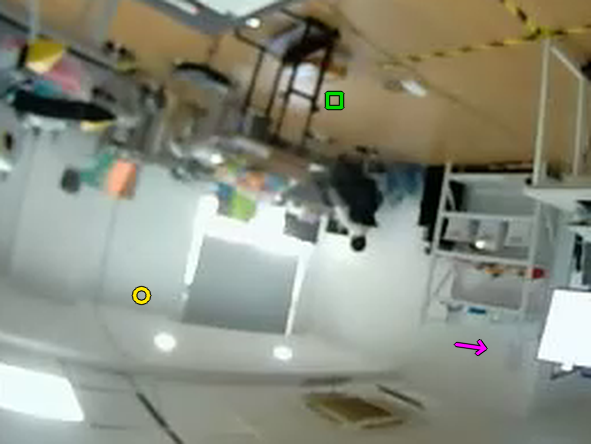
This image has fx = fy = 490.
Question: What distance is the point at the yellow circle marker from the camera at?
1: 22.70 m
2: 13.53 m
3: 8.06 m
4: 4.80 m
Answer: 4

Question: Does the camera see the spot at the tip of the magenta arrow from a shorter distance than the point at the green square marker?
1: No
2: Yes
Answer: 1

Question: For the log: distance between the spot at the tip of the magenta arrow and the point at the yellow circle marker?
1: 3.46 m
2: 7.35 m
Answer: 1

